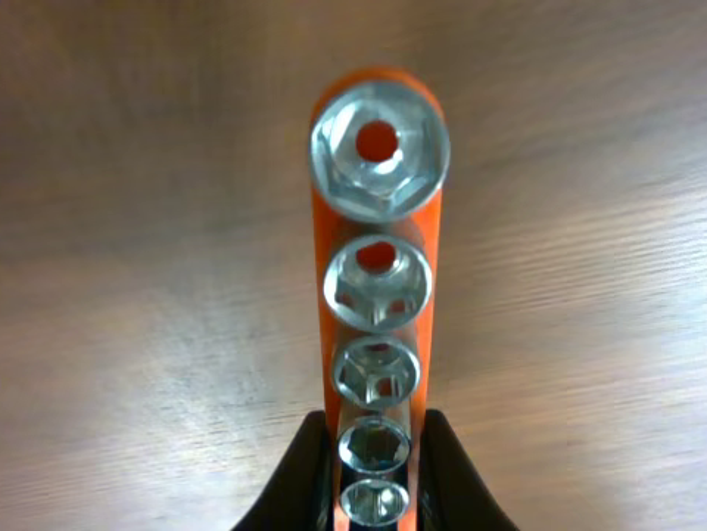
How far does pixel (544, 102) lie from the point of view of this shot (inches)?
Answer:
I'd say 4.1 in.
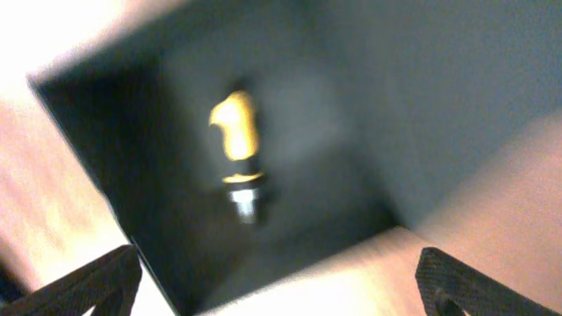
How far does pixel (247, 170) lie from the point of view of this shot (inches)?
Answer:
I'd say 10.2 in.
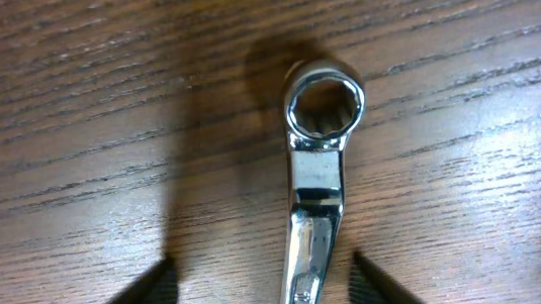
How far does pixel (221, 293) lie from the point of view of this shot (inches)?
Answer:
I'd say 4.0 in.
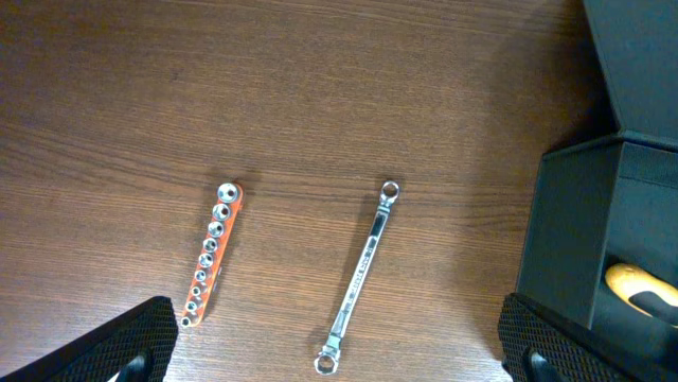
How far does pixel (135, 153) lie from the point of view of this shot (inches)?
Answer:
I'd say 11.6 in.
